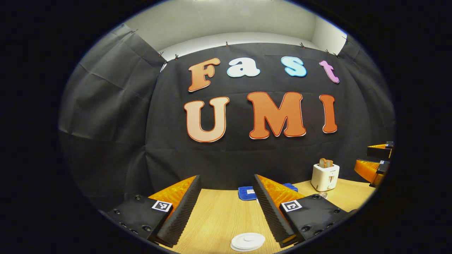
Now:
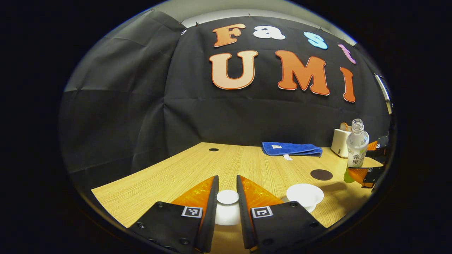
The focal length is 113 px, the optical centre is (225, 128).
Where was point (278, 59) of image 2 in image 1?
[250, 105]
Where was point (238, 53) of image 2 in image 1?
[210, 101]
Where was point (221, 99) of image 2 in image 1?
[197, 151]
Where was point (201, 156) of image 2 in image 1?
hidden
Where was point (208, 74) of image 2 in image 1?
[184, 124]
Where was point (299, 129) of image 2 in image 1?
[275, 173]
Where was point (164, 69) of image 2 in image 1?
[143, 116]
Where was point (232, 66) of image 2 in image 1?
[205, 117]
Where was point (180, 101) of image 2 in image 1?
[159, 149]
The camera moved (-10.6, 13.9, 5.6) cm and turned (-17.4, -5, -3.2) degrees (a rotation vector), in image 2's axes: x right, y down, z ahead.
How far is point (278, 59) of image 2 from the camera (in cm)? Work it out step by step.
Same point in image 1: (250, 105)
Lens distortion: too large to triangulate
Depth ≈ 52.8 cm
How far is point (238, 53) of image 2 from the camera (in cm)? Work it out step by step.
Same point in image 1: (210, 101)
Lens distortion: too large to triangulate
Depth ≈ 59.8 cm
